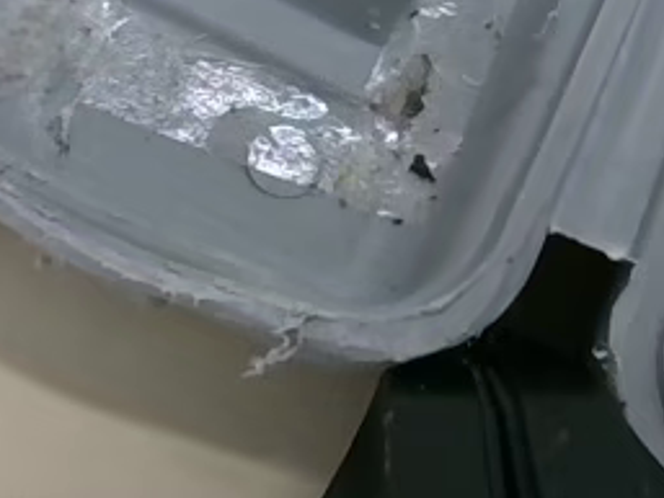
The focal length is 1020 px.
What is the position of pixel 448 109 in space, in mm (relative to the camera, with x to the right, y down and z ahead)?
(11, -14, 103)

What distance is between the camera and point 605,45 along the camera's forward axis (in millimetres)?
95

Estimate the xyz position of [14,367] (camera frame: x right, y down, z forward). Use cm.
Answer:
(-3.4, 1.3, 11.1)

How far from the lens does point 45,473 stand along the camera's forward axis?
0.358 feet

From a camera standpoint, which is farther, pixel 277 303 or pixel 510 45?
pixel 510 45

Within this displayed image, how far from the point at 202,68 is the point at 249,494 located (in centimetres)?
4.5

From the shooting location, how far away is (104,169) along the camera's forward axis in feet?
0.308

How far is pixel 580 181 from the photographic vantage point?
0.088 metres

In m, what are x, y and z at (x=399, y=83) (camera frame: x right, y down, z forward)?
(0.007, -0.017, 0.104)

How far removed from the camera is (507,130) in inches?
3.73

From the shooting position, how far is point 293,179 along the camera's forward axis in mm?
98

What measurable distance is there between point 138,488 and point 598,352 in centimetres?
5.3

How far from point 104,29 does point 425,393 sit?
49 mm

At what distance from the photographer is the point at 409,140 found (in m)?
0.102

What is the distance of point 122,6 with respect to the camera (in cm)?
10.1

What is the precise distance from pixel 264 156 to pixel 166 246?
0.017 metres

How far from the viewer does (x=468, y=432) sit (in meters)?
0.072

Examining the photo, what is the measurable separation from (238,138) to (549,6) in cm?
3.3
